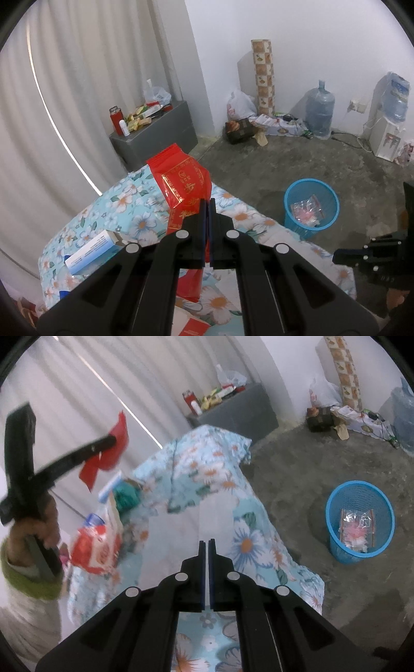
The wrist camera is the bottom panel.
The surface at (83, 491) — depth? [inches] About 47.4 inches from the camera.
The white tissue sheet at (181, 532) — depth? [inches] About 8.8 inches from the camera.
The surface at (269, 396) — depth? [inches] About 40.1 inches from the camera.
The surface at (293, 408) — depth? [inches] About 35.4 inches from the camera.
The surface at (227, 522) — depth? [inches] About 7.7 inches from the camera.
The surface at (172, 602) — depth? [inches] About 2.4 inches from the camera.
